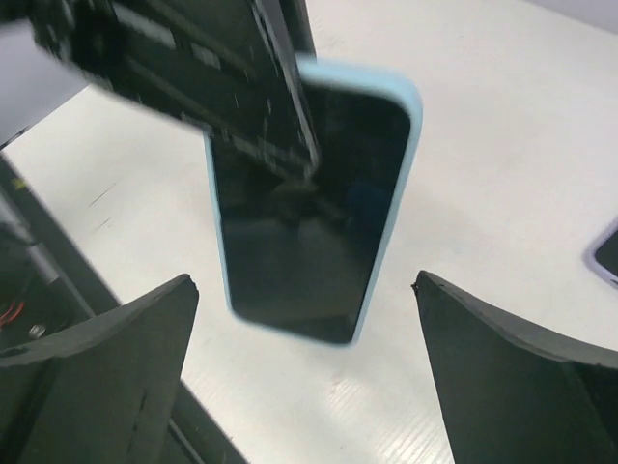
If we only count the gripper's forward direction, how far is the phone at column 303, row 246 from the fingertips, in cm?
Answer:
2.2 cm
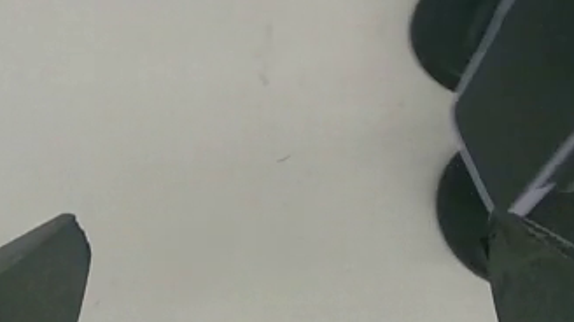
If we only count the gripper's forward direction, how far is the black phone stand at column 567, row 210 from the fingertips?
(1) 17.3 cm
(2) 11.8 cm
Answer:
1
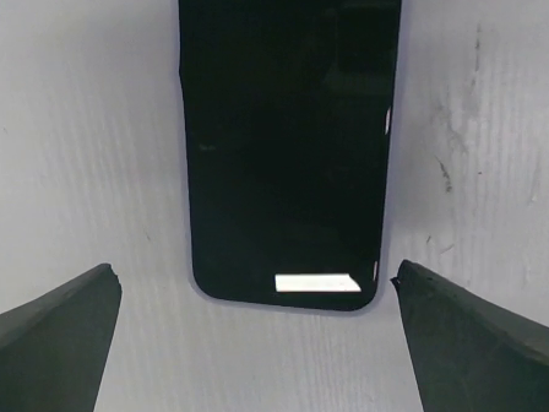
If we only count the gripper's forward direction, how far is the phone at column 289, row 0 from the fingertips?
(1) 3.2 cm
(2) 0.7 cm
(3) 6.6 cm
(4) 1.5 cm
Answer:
3
